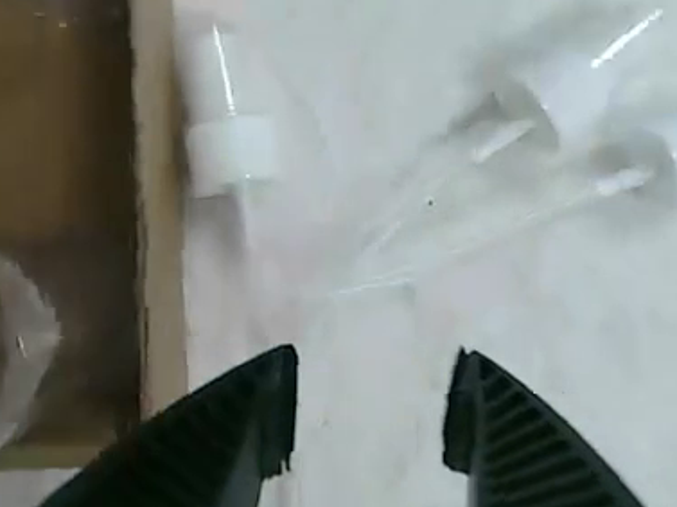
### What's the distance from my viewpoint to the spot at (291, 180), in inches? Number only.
8.7

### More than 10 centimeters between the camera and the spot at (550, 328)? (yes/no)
yes

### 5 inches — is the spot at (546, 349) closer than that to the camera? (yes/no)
no

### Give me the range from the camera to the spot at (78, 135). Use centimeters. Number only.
22.4

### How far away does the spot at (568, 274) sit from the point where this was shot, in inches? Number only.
8.6

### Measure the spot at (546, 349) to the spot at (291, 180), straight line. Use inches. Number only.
3.3

